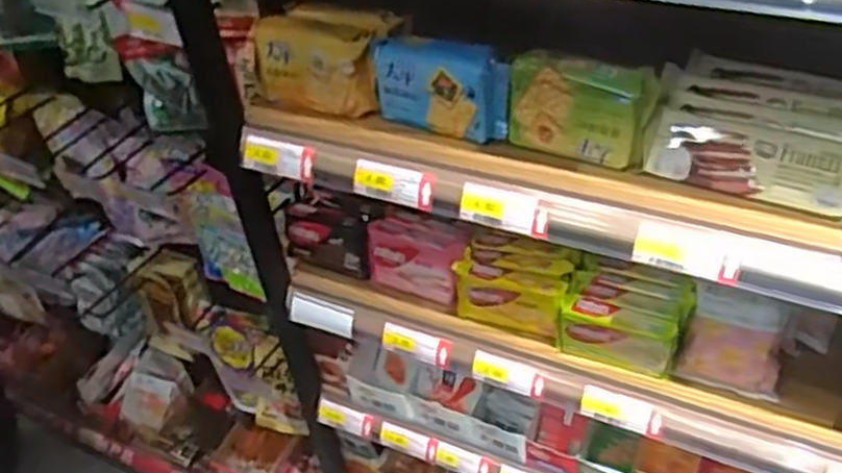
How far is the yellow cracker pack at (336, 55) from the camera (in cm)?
89.7
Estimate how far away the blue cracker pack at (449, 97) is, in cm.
82.7
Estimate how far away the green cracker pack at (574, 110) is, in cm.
77.2
